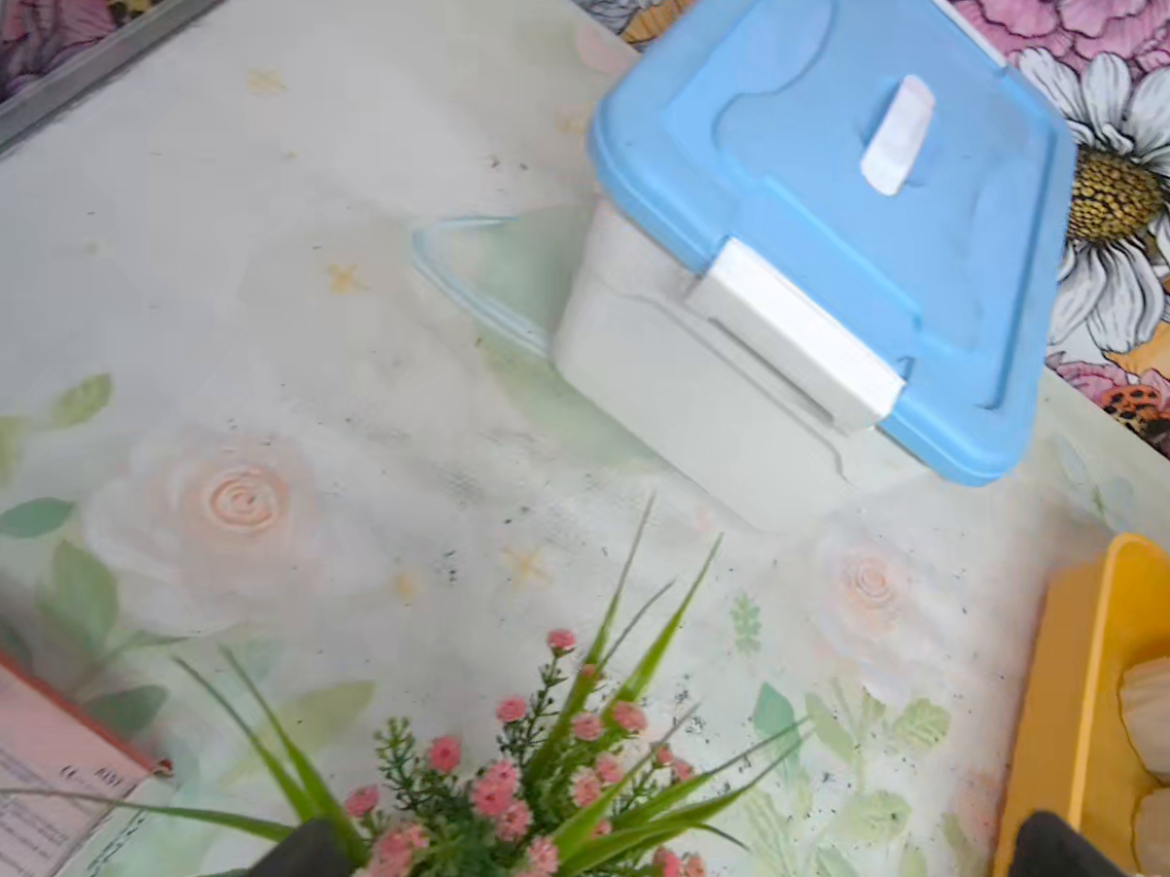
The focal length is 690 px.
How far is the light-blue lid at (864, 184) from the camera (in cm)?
32.8
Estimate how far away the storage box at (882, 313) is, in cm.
29.3
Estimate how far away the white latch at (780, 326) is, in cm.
27.6
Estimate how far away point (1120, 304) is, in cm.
65.9
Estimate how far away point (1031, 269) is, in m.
0.381
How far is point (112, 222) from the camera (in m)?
0.350
